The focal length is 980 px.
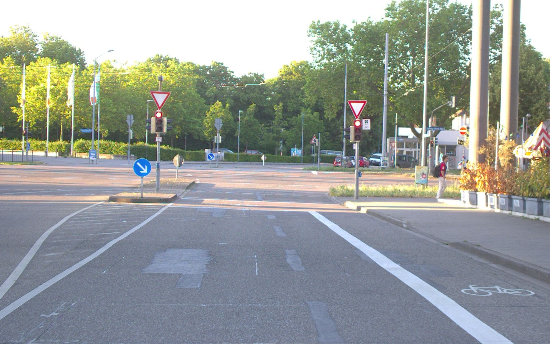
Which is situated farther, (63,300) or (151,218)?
(151,218)

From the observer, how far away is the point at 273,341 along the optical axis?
26.6 feet

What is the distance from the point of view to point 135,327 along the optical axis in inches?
340

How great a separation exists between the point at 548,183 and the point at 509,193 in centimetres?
474

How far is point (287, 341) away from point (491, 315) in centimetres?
241

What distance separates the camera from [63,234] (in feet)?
61.2

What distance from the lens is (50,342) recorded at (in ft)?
26.1

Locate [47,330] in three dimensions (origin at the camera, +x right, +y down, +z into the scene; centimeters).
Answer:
(-194, 138, 844)

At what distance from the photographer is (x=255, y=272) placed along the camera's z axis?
13051 millimetres

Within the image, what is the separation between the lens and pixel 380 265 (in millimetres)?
14001

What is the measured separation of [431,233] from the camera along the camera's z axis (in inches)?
800

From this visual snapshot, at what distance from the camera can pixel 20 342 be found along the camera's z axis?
795 centimetres

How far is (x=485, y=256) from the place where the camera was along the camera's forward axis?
15331 mm

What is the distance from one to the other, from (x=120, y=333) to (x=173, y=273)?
434 centimetres

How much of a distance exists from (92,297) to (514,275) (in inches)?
225

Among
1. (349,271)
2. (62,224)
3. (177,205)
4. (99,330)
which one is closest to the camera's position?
(99,330)

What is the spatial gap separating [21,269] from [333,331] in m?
5.78

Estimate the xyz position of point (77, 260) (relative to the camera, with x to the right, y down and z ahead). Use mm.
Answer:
(-2830, 1321, 14197)

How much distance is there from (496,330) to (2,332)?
4.27 meters

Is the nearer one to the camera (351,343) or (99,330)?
(351,343)

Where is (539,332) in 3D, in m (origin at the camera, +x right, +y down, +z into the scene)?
(2.34, 1.42, 8.62)

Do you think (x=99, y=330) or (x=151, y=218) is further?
(x=151, y=218)

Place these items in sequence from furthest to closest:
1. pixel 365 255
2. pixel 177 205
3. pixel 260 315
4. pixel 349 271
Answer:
1. pixel 177 205
2. pixel 365 255
3. pixel 349 271
4. pixel 260 315
